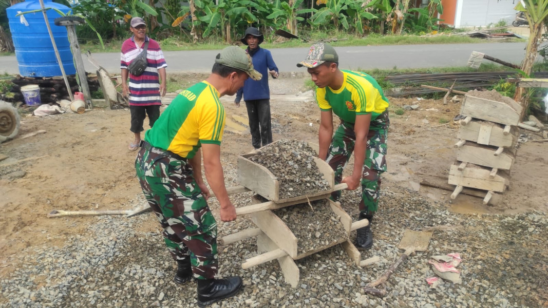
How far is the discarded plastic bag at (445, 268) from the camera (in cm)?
325.4
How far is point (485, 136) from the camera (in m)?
4.367
